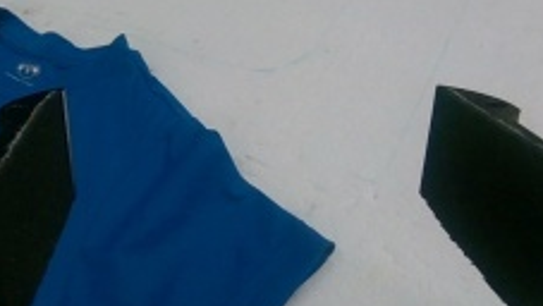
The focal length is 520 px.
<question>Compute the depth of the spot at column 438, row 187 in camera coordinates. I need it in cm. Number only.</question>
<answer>11.2</answer>
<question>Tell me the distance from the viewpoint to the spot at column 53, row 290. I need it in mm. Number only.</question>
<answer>215</answer>
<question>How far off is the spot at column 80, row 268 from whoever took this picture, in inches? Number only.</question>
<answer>8.8</answer>
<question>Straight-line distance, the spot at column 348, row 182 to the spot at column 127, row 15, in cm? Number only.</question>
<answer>21.7</answer>
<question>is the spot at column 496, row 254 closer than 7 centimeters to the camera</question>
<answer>No.</answer>
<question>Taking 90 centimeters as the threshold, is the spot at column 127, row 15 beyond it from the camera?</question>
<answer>No.</answer>
